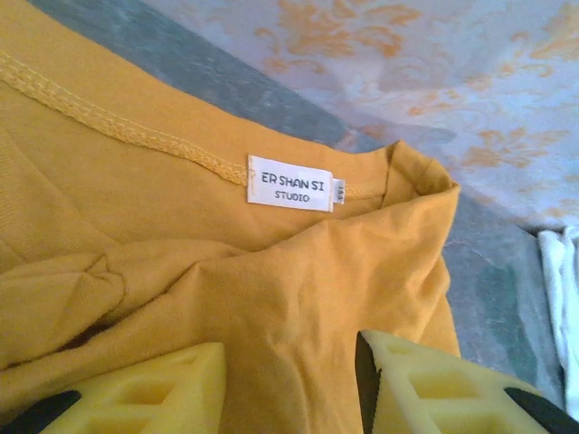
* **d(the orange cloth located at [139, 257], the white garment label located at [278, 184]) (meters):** 0.054
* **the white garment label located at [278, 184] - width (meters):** 0.016
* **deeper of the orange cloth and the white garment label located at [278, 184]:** white garment label
